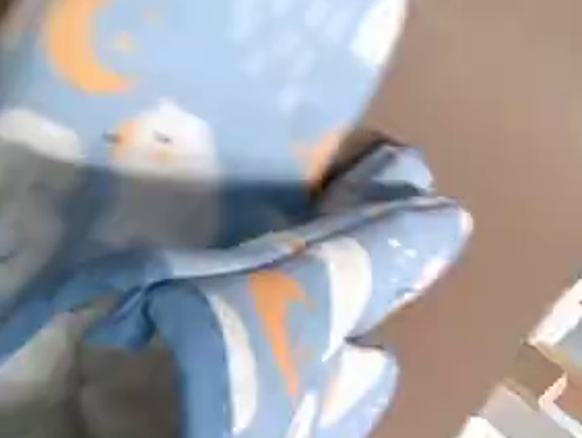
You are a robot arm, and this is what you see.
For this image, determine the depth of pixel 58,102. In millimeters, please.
167 millimeters

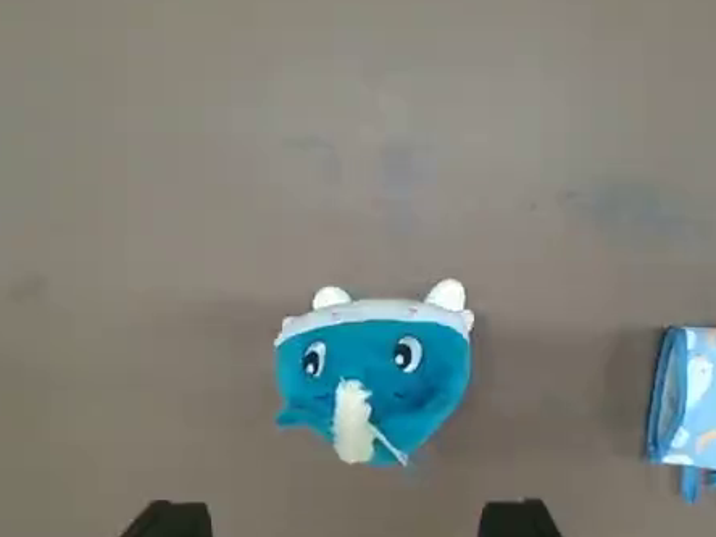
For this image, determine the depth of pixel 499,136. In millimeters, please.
555 millimeters

